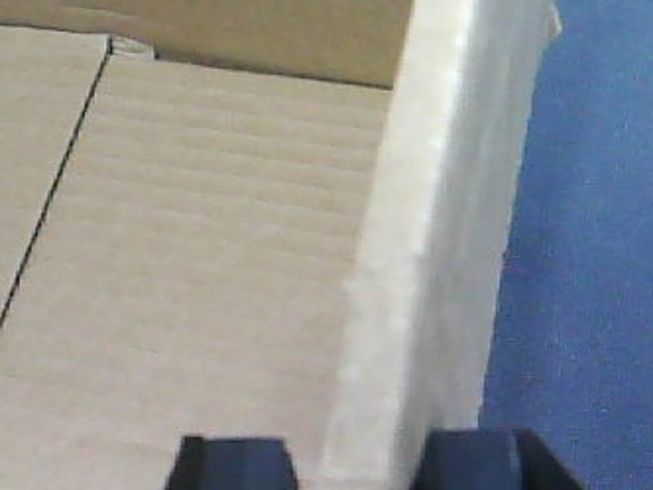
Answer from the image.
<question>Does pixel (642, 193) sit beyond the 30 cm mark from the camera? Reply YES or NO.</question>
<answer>YES.</answer>
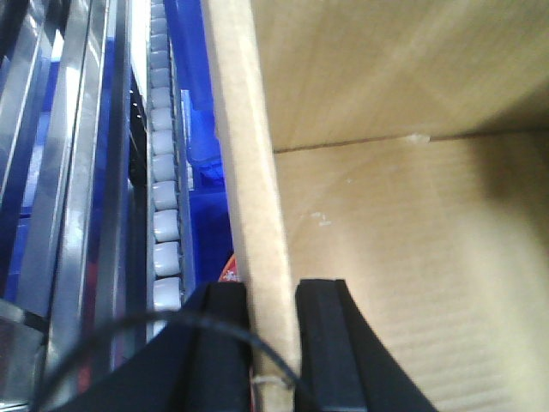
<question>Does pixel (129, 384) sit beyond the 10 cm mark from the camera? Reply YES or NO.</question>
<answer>NO.</answer>
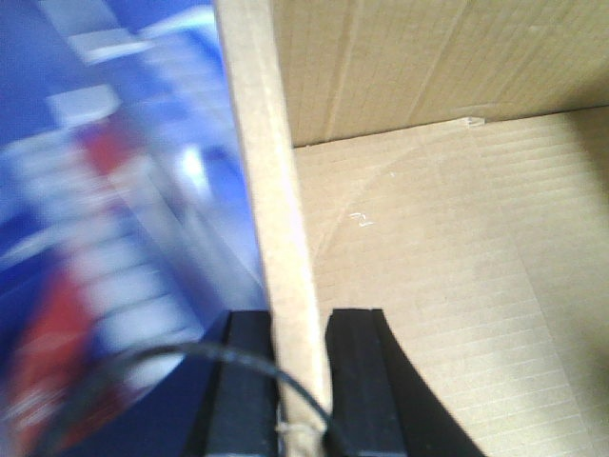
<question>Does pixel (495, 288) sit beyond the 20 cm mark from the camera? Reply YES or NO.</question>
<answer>YES.</answer>
